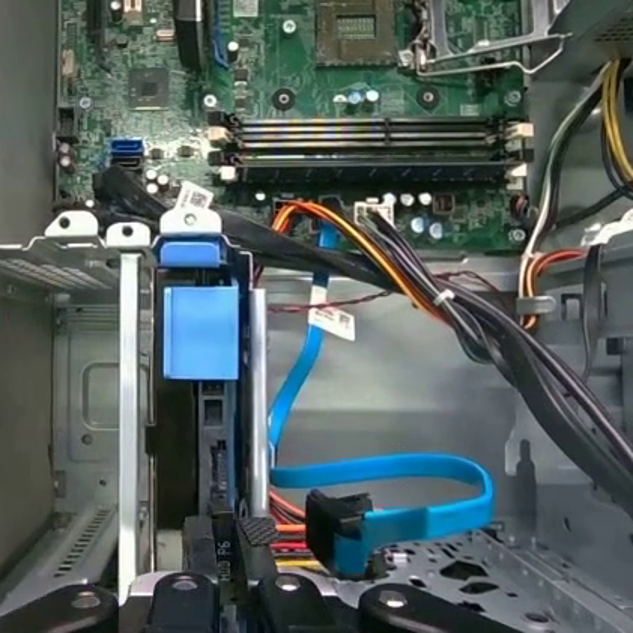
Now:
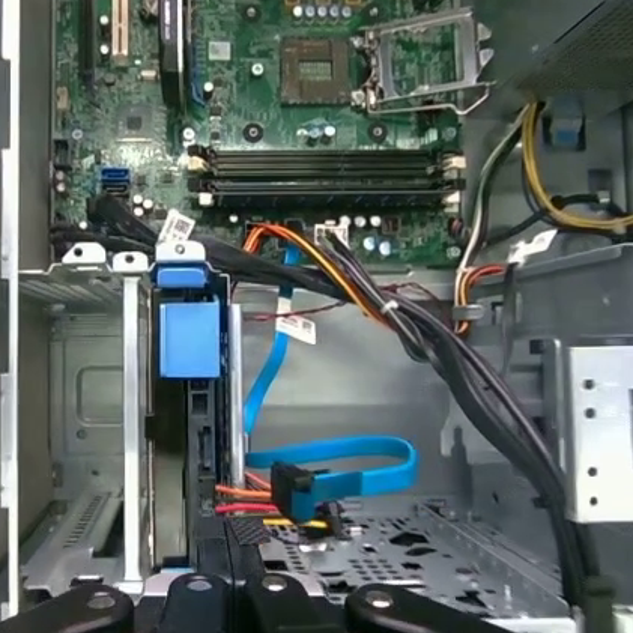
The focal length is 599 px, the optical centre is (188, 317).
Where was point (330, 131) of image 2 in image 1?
[372, 96]
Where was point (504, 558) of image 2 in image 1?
[584, 602]
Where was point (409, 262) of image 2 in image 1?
[464, 247]
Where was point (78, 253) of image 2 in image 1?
[65, 224]
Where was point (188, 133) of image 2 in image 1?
[210, 100]
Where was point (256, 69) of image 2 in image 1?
[287, 27]
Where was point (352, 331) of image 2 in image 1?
[399, 326]
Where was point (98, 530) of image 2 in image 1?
[98, 553]
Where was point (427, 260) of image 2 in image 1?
[485, 246]
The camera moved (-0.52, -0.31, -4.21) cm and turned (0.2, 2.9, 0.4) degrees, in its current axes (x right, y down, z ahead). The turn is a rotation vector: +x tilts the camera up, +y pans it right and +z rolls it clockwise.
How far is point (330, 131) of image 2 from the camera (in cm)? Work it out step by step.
Match in image 1: (372, 96)
Lens distortion: small
With the camera's turn undone = (372, 96) rotated by (-0.2, -2.9, -0.4) degrees = (338, 100)
Shift in y = 100 − 131 = -31 px
Pixels from centre = 100 − 317 = -217 px
Depth = (focal length × move down − pixels from centre × move ahead) ÷ shift = (599 × (-0.31) − (-217) × (-4.21)) ÷ (-31) = (-185.69 − 913.57) ÷ (-31) = -1099.26 ÷ (-31) = 35.5 cm
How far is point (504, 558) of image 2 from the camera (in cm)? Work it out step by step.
Match in image 1: (584, 602)
Lens distortion: too large to triangulate
Estimated depth ≈ 26.7 cm
